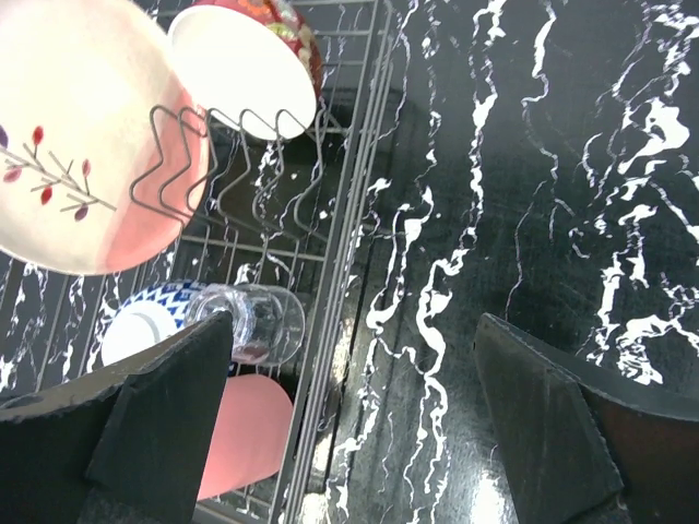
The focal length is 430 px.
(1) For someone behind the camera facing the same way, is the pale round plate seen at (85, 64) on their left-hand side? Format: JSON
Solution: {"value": "yes"}
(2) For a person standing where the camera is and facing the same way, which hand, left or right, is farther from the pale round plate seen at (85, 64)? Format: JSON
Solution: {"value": "right"}
